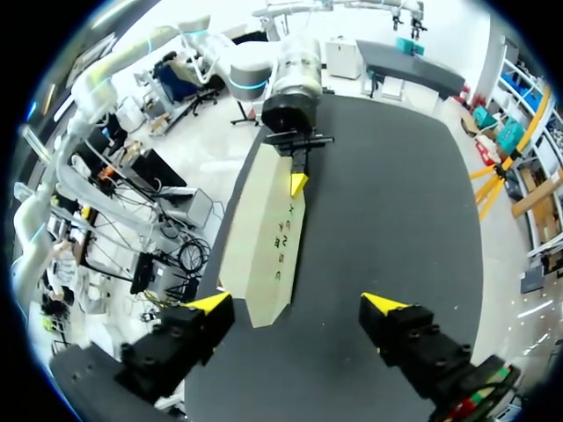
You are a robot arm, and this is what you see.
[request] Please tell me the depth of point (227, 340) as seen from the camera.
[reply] 32.0 centimeters
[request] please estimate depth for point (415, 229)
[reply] 35.2 centimeters
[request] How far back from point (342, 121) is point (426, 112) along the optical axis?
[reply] 95.3 centimeters
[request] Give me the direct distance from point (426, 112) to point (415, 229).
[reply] 217.9 centimeters
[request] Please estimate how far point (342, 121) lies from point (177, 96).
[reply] 236.0 centimeters
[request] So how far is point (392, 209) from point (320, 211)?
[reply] 16.9 centimeters
